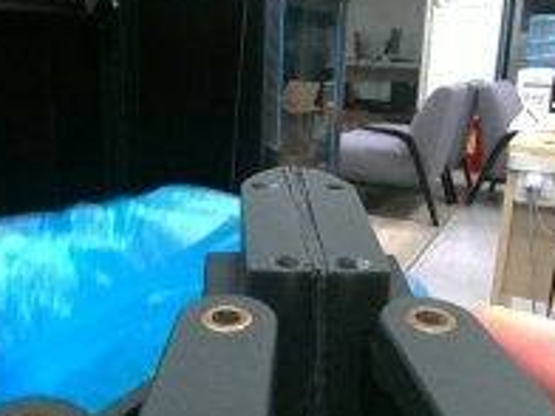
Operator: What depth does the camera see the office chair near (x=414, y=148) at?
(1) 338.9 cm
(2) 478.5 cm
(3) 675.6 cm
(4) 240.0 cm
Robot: (1)
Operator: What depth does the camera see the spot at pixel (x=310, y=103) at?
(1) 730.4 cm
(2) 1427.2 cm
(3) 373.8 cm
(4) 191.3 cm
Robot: (4)
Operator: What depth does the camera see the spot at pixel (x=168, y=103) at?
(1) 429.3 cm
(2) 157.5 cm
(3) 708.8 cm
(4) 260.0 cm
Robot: (2)
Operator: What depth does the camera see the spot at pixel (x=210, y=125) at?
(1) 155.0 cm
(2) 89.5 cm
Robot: (1)
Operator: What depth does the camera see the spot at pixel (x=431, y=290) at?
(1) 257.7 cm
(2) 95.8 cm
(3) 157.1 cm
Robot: (1)
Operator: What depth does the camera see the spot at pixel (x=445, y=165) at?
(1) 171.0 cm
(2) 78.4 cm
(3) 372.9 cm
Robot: (3)
